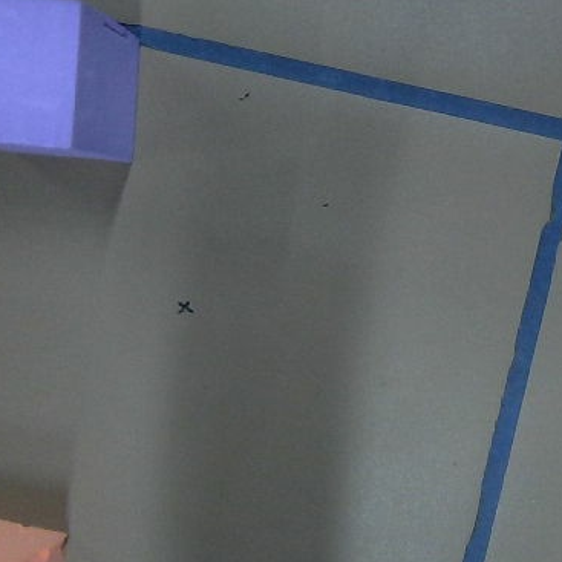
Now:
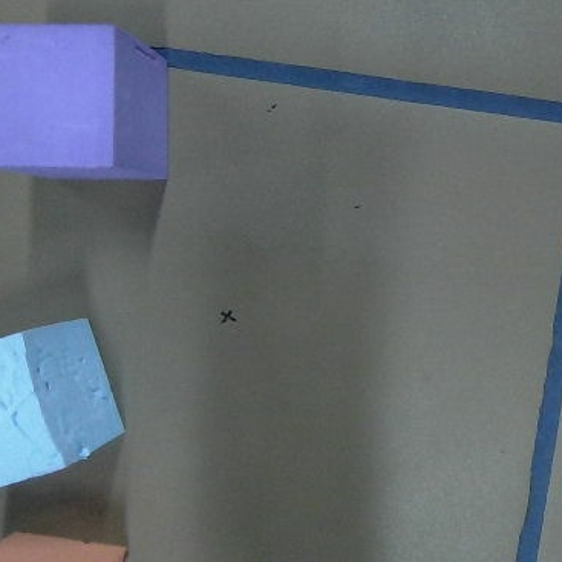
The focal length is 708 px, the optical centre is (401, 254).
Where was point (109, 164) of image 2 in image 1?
[67, 145]
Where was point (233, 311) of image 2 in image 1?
[191, 302]
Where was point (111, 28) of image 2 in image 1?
[77, 3]
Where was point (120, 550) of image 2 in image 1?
[59, 536]
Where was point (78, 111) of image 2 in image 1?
[38, 87]
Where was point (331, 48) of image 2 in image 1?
[310, 39]
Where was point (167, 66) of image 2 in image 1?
[139, 45]
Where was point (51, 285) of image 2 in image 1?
[4, 262]
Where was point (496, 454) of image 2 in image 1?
[449, 465]
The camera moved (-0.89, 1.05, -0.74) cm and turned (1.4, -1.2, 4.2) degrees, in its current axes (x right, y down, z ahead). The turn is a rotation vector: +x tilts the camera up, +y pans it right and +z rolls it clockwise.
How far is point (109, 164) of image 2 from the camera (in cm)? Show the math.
Match in image 1: (67, 145)
Lens distortion: small
Corrected for the turn = (67, 145) rotated by (-1.4, 1.2, -4.2) degrees = (80, 187)
Parallax in x = 80 - 109 = -29 px
Pixels from centre = 80 - 401 = -321 px
Depth = (focal length * move right - pixels from centre * move ahead) / parallax = (708 * (-0.89) - (-321) * (-0.74)) / (-29) = (-630.12 - 237.54) / (-29) = -867.66 / (-29) = 29.9 cm
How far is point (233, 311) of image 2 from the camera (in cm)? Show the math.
Match in image 1: (191, 302)
Lens distortion: small
Corrected for the turn = (191, 302) rotated by (-1.4, 1.2, -4.2) degrees = (211, 334)
Parallax in y = 334 - 311 = 23 px
Pixels from centre = 334 - 254 = 80 px
Depth = (focal length * move down - pixels from centre * move ahead) / parallax = (708 * 1.05 - 80 * (-0.74)) / 23 = (743.4 - (-59.2)) / 23 = 802.6 / 23 = 34.9 cm
